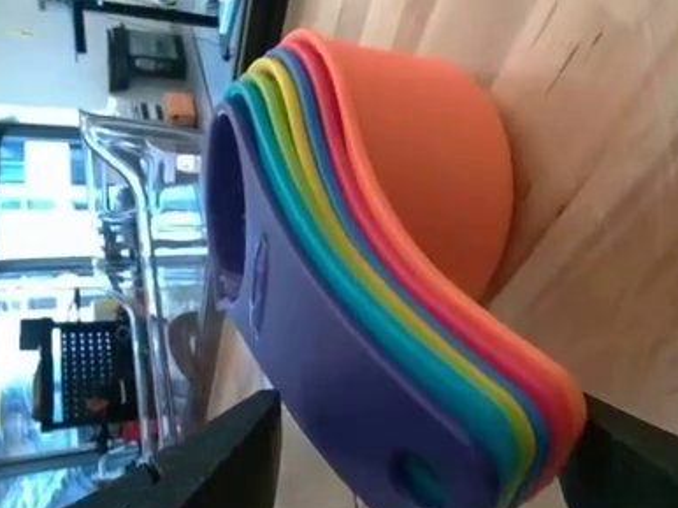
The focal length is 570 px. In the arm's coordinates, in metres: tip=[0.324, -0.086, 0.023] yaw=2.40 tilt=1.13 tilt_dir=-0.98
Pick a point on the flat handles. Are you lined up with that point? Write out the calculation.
Flat handles: at (445, 456)
Spot straight below the gripper: (422, 411)
Offset right in the picture ≈ 0.027 m
Offset up in the picture ≈ 0.003 m
Picture right, in the arm's axes = (cos(yaw), sin(yaw)) = (cos(2.40), sin(2.40)) = (-0.737, 0.675)
Picture up, in the arm's axes = (-sin(yaw), cos(yaw)) = (-0.675, -0.737)
Move = offset right * picture right + offset up * picture up = 0.027 * (-0.737, 0.675) + 0.003 * (-0.675, -0.737) = (-0.022, 0.016) m
Target = tip + move = (0.324, -0.086) + (-0.022, 0.016) = (0.302, -0.070) m
Distance to move = sqrt((-0.022)^2 + 0.016^2) = 0.027 m
Lined up (within 0.02 m)? 0.027 >= 0.02, so no
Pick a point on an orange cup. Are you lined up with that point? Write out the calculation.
Orange cup: at (429, 155)
Spot straight below the gripper: (422, 411)
Offset right in the picture ≈ -0.016 m
Offset up in the picture ≈ 0.050 m
Picture right, in the arm's axes = (cos(yaw), sin(yaw)) = (cos(2.40), sin(2.40)) = (-0.737, 0.675)
Picture up, in the arm's axes = (-sin(yaw), cos(yaw)) = (-0.675, -0.737)
Move = offset right * picture right + offset up * picture up = -0.016 * (-0.737, 0.675) + 0.050 * (-0.675, -0.737) = (-0.022, -0.048) m
Target = tip + move = (0.324, -0.086) + (-0.022, -0.048) = (0.302, -0.134) m
Distance to move = sqrt((-0.022)^2 + (-0.048)^2) = 0.053 m
Lined up (within 0.02 m)? 0.053 >= 0.02, so no
